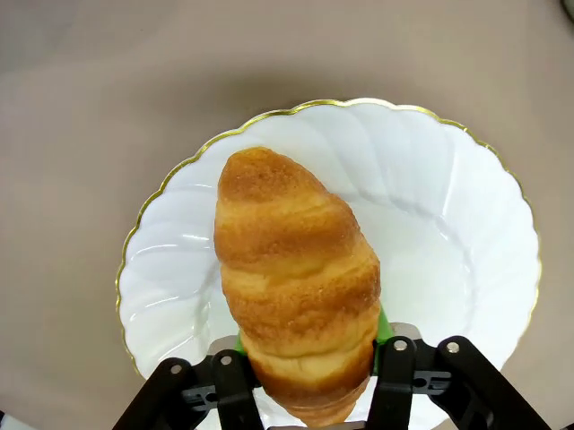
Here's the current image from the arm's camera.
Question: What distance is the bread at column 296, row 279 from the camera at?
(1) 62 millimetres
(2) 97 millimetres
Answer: 2

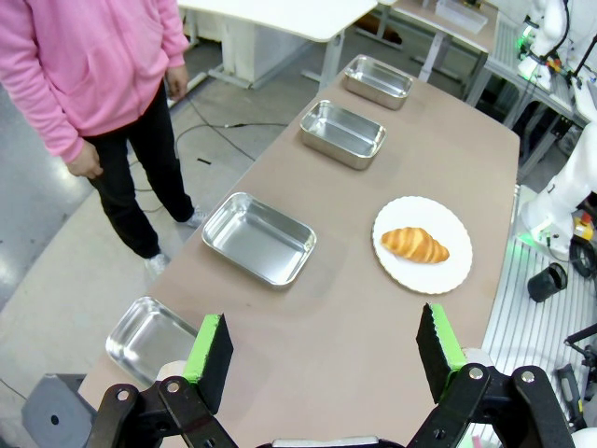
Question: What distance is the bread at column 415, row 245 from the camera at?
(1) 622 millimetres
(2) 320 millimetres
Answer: 1

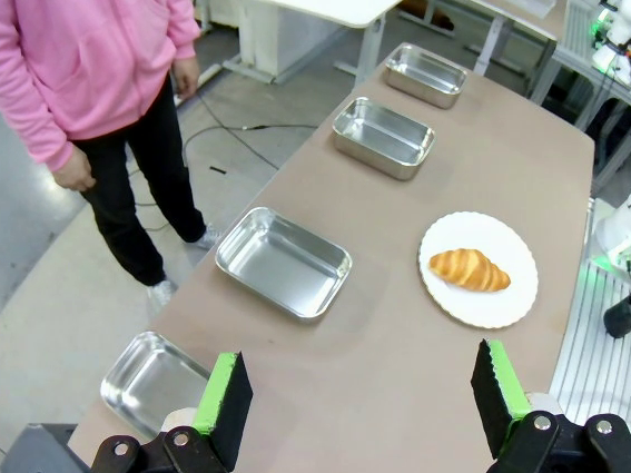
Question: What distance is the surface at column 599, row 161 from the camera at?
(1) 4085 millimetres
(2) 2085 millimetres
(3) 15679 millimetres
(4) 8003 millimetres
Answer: 2

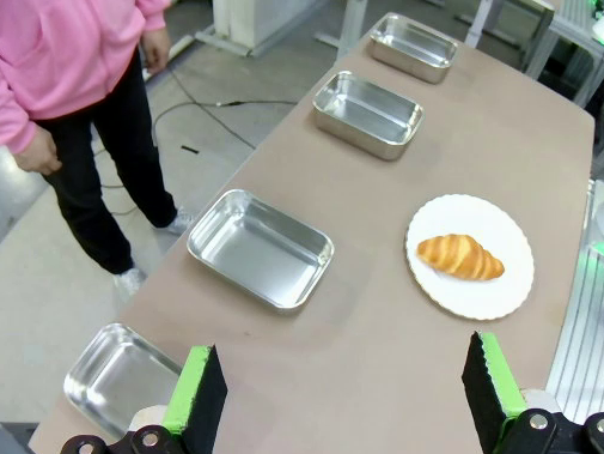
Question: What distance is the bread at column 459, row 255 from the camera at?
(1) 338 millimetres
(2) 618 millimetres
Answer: 2

